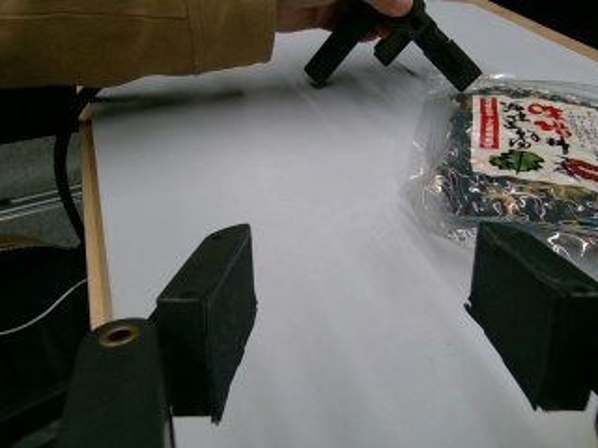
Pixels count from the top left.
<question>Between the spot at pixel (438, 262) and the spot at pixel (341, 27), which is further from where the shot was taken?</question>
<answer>My answer is the spot at pixel (341, 27).</answer>
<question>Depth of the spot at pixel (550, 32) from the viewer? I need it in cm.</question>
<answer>Roughly 48 cm.</answer>
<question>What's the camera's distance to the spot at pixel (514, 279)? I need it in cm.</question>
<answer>The depth is 8 cm.</answer>
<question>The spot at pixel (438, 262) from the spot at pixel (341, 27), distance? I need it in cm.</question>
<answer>roughly 23 cm</answer>
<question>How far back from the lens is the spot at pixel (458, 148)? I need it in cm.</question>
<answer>28 cm, roughly.</answer>
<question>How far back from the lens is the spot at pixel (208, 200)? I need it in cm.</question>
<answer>About 29 cm.</answer>
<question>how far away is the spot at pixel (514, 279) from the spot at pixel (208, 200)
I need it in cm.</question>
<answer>They're about 23 cm apart.</answer>
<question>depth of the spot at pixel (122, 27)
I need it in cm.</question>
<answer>The spot at pixel (122, 27) sits about 30 cm away.</answer>
